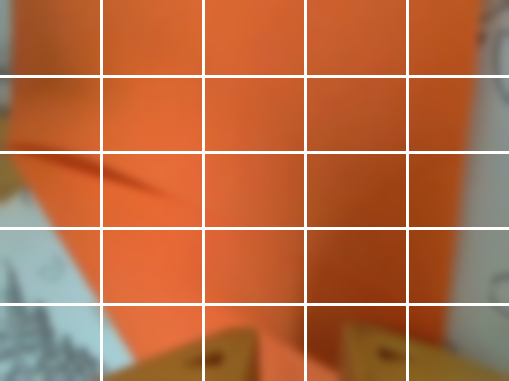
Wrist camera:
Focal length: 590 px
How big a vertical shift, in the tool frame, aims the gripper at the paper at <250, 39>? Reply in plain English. Around 0.047m up, I think.
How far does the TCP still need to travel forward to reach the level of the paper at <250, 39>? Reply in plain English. That'd be 0.018m.
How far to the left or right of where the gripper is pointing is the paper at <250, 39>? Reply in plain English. Something like 0.008m to the left.
